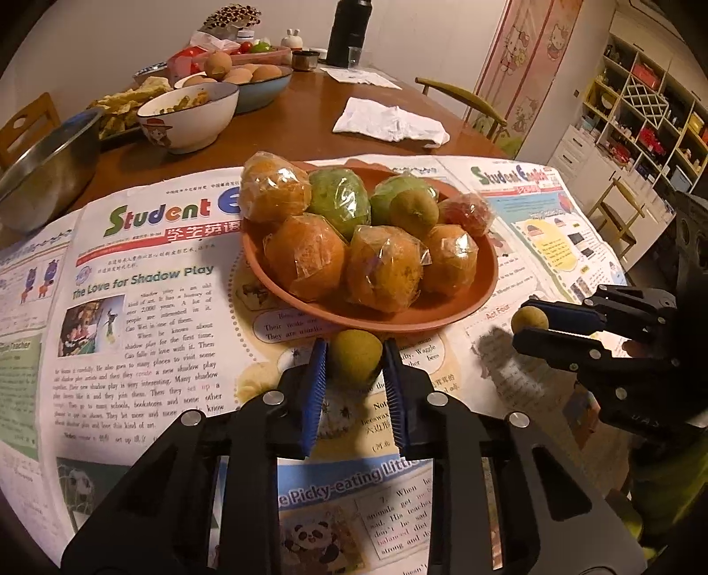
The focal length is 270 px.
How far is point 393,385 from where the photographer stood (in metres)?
0.088

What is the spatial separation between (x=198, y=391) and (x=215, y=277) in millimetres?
65

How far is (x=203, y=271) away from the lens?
0.143m

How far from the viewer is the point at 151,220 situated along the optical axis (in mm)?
154

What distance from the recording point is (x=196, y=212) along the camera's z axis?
16.8 cm

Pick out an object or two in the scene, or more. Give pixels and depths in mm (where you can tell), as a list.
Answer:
- steel bowl (40, 164)
- round wooden table (288, 128): 282 mm
- white bowl (190, 115): 178 mm
- orange-brown plate (460, 305): 143 mm
- small round greenish fruit (356, 363): 107 mm

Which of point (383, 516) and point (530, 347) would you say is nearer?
point (383, 516)

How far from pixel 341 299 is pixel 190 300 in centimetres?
8.4

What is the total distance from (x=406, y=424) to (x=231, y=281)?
12.0 cm

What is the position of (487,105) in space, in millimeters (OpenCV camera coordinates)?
(578, -762, 890)

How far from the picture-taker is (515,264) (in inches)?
8.00

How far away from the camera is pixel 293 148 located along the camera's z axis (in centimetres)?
25.2

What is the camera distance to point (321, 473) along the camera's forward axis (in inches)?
3.80

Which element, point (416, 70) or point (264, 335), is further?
point (416, 70)

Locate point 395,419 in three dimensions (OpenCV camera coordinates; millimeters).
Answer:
(13, 44, 79)

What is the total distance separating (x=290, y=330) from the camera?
0.443ft

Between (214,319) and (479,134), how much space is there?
0.535m

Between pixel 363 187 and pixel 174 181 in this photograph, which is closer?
pixel 363 187
